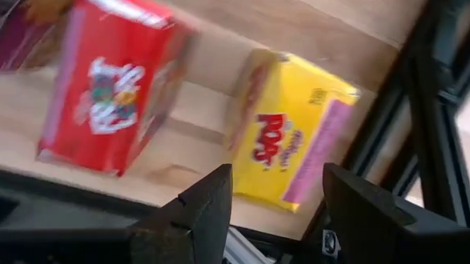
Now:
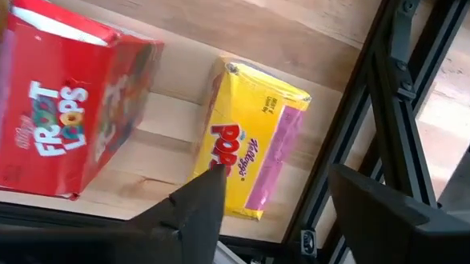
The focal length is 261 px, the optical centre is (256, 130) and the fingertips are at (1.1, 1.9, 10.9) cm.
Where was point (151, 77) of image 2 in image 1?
[187, 65]
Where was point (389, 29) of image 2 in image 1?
[433, 29]
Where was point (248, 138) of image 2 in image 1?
[293, 129]
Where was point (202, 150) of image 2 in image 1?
[245, 138]
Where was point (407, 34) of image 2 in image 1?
[451, 35]
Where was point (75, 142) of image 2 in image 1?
[126, 121]
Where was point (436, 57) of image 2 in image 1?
out of view
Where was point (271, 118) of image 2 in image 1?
[317, 110]
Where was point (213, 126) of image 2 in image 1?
[259, 115]
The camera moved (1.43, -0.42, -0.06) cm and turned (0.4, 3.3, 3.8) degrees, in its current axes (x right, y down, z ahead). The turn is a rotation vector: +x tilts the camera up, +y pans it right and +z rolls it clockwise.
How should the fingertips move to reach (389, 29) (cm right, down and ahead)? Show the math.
Same point in image 1: (433, 29)
Lens distortion: small
Without the rotation = (433, 29) rotated by (-0.4, -3.3, -3.8) degrees = (405, 24)
Shift in x = 405 − 389 = 16 px
Pixels from centre = 405 − 256 = 149 px
Depth = (focal length × move right − pixels from centre × move ahead) / shift = (261 × 1.43 − 149 × (-0.06)) / 16 = (373.23 − (-8.94)) / 16 = 382.17 / 16 = 23.9 cm
Right of the camera ≈ 12.4 cm
Down from the camera ≈ -9.4 cm
From the fingertips = (right, down, depth) − fingertips = (12.4, -9.4, 23.9) − (1.1, 1.9, 10.9) = (11.3, -11.3, 13.0) cm
Would closing now pinch that exact spot? no
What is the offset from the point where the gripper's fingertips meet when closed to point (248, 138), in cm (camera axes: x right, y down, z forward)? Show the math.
Same point in image 1: (293, 129)
Lens distortion: small
Without the rotation = (293, 129) rotated by (-0.4, -3.3, -3.8) degrees = (278, 129)
Shift in x = 278 − 248 = 30 px
Pixels from centre = 278 − 256 = 22 px
Depth = (focal length × move right − pixels from centre × move ahead) / shift = (261 × 1.43 − 22 × (-0.06)) / 30 = (373.23 − (-1.32)) / 30 = 374.55 / 30 = 12.5 cm
Right of the camera = (x − centre x) × depth / focal length = (248 − 256) × 12.5 / 261 = -0.4 cm
Down from the camera = (y − centre y) × depth / focal length = (138 − 130) × 12.5 / 261 = 0.4 cm
From the fingertips = (right, down, depth) − fingertips = (-0.4, 0.4, 12.5) − (1.1, 1.9, 10.9) = (-1.5, -1.5, 1.6) cm
Would closing now pinch that exact spot? no
